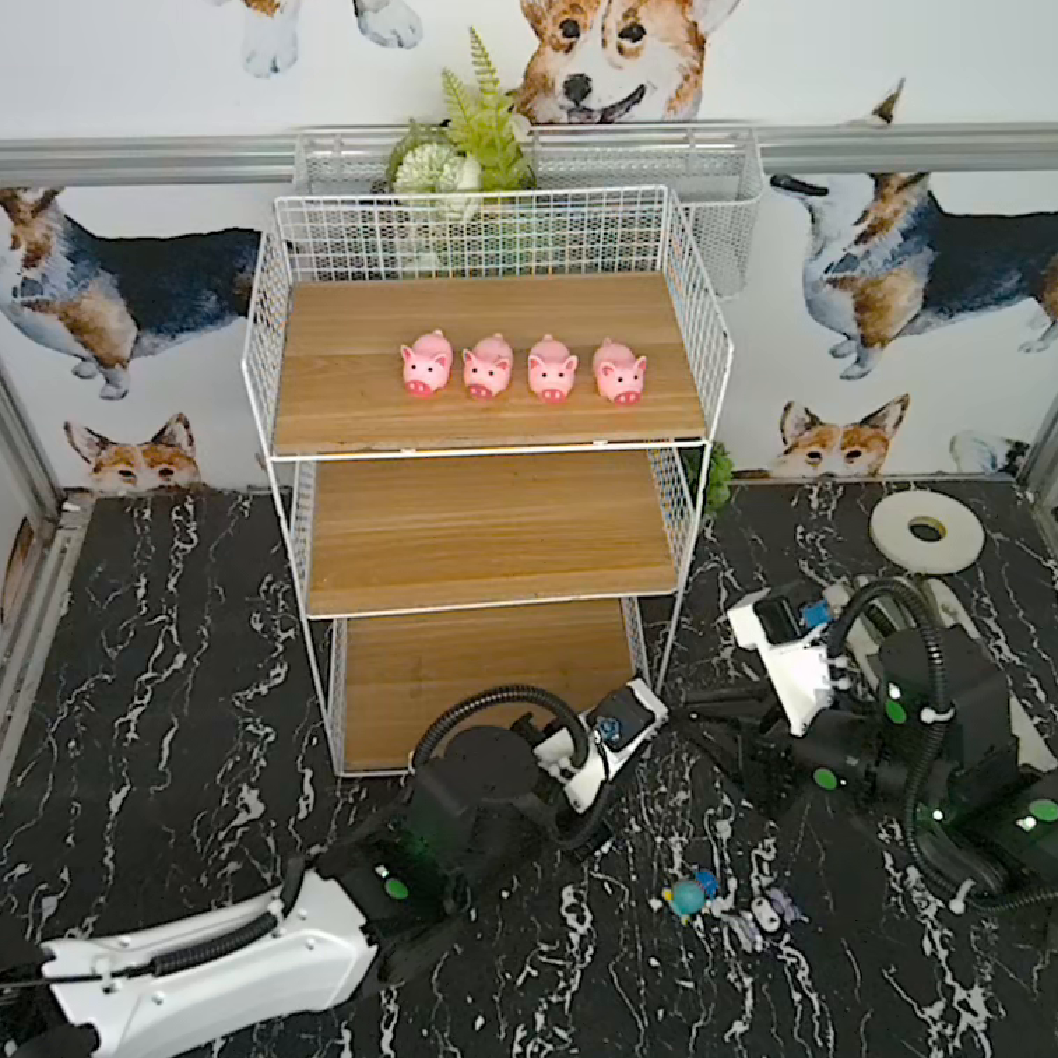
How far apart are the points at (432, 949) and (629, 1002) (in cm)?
30.8
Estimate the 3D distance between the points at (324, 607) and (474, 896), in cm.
27.6
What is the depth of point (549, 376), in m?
0.701
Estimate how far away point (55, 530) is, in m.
1.248
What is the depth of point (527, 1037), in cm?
84.5
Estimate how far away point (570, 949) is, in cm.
89.1
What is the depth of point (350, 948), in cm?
56.7
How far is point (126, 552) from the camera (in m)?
1.186
